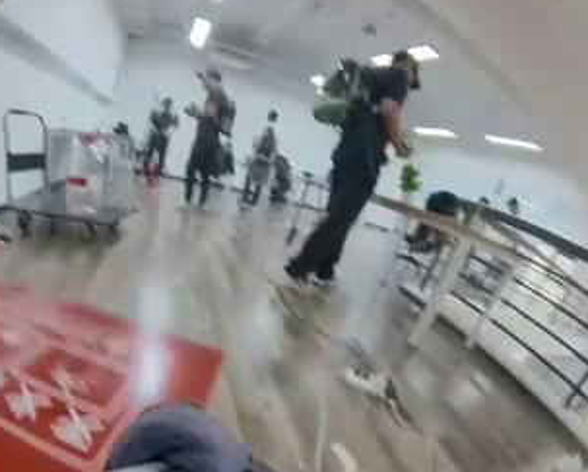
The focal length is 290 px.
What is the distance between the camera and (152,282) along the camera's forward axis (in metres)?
1.47

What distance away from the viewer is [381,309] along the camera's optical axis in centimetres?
228.8

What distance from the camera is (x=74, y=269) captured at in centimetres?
132.9

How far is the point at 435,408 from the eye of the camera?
1.22 metres

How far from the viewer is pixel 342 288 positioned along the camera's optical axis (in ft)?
8.11

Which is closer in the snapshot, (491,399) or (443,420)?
(443,420)

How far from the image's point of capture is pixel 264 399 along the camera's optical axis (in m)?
0.92

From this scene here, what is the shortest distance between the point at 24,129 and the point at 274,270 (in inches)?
106.08

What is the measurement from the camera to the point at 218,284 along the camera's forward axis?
1.72 metres

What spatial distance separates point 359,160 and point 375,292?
51.20 inches

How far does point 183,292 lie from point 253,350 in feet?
1.82

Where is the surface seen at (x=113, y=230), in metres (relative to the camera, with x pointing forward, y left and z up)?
(2.121, 1.435, 0.110)

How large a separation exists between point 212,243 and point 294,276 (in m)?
0.83

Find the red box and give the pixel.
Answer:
(8,356)

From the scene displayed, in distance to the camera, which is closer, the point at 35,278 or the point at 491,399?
the point at 35,278

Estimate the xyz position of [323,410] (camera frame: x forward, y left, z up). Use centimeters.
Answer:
(95.8, -13.1, -62.2)

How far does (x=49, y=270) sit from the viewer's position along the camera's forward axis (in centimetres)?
121.6

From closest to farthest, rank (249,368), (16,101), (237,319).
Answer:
(249,368) < (237,319) < (16,101)
